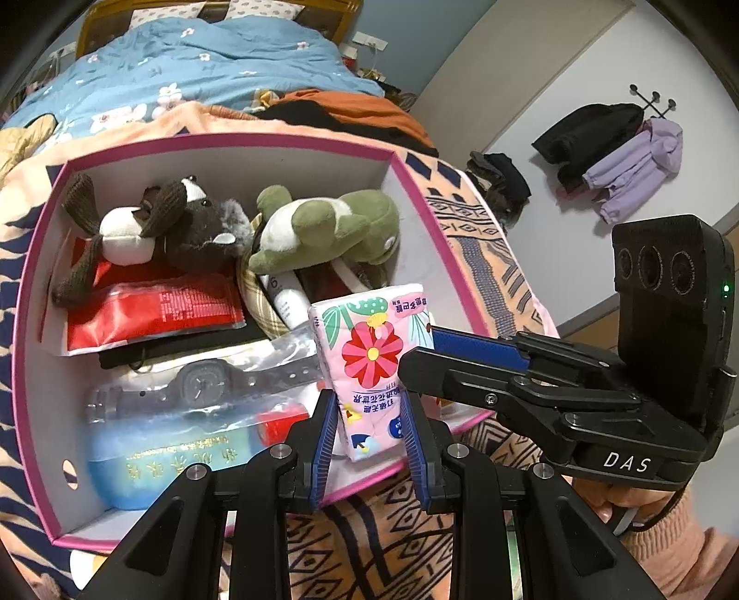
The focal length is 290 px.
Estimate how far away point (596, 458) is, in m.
0.065
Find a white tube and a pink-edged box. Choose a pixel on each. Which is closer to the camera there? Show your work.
White tube: pixel (283, 288), depth ≈ 20.9 cm
Pink-edged box: pixel (232, 165), depth ≈ 18.3 cm
Comparison: 18.3 < 20.9
Closer: pink-edged box
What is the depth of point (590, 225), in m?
1.080
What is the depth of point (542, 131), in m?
1.143
